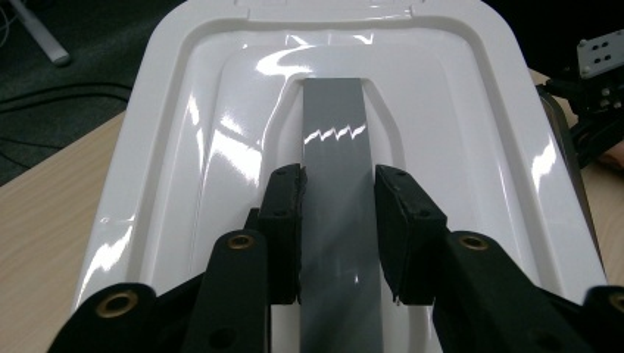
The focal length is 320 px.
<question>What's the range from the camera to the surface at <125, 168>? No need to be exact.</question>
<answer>11cm.</answer>
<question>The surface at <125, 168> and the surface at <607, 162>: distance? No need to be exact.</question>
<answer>51cm.</answer>
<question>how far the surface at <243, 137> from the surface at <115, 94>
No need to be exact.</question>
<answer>144cm.</answer>
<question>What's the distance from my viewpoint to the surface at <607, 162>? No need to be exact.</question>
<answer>39cm.</answer>
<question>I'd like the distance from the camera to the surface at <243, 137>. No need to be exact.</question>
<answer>13cm.</answer>
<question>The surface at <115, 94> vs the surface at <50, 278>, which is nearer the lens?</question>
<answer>The surface at <50, 278>.</answer>
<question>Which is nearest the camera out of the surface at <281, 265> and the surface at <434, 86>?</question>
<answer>The surface at <281, 265>.</answer>
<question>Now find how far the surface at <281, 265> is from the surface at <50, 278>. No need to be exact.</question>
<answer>34cm.</answer>
